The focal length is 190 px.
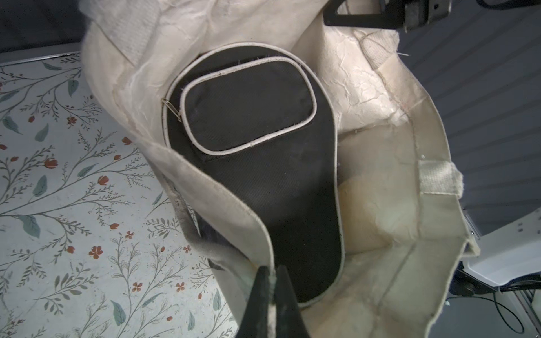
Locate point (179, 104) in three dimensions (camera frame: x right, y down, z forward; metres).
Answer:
(-0.087, -0.058, 0.182)

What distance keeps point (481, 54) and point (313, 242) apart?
0.64 metres

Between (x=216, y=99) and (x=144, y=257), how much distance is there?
0.914 ft

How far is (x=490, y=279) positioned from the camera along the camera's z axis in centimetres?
32.6

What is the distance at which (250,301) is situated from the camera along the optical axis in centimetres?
7.1

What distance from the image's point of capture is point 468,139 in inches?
22.07

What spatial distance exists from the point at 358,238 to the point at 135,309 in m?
0.34

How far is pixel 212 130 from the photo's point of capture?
0.18 metres

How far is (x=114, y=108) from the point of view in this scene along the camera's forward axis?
11.3cm

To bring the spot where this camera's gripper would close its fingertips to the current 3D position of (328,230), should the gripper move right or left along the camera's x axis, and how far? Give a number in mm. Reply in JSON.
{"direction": "right", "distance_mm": 64}

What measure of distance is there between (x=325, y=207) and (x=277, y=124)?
0.10 metres

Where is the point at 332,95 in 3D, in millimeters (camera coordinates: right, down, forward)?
(83, -92, 255)

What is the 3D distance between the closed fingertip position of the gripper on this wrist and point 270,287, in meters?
0.01

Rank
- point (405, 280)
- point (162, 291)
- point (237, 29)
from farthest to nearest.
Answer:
point (162, 291), point (237, 29), point (405, 280)

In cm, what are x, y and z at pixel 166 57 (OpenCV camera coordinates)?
(-8.8, -8.8, 16.1)

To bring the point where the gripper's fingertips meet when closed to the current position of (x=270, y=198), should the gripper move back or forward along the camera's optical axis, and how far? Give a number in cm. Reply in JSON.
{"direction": "forward", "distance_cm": 10.2}

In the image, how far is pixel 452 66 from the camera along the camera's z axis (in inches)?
20.38

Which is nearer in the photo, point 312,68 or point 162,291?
point 312,68

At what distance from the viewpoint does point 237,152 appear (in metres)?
0.19

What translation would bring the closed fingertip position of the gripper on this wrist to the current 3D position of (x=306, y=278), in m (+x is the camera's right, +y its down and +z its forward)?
(0.038, 0.056, 0.101)

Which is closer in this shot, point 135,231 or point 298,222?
point 298,222

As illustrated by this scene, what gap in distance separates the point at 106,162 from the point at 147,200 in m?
0.09

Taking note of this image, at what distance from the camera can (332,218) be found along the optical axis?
21.5 centimetres

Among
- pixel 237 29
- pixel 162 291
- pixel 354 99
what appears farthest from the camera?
pixel 162 291

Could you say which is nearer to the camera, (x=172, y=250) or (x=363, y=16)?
(x=363, y=16)

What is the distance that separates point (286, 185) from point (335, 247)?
8.6 cm

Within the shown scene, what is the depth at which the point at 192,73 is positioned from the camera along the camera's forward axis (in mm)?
187
